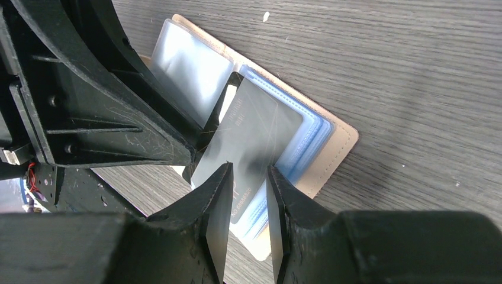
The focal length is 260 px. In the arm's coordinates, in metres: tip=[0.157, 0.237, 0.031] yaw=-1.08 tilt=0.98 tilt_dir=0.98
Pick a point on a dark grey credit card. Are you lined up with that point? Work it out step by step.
Dark grey credit card: at (260, 123)
Where the gripper would land if lowered vertically: (257, 169)
Gap right in the picture ≈ 0.003 m
Gap up in the picture ≈ 0.028 m
Picture right, in the arm's axes = (cos(yaw), sin(yaw)) = (cos(-1.08), sin(-1.08)) = (0.471, -0.882)
Picture up, in the arm's axes = (-sin(yaw), cos(yaw)) = (0.882, 0.471)
Move = gap right · picture right + gap up · picture up = 0.003 · (0.471, -0.882) + 0.028 · (0.882, 0.471) = (0.026, 0.011) m
Goal = tip + move = (0.157, 0.237) + (0.026, 0.011) = (0.183, 0.248) m
Distance to move = √(0.026² + 0.011²) = 0.028 m
Lined up (within 0.02 m)? 0.028 ≥ 0.02, so no
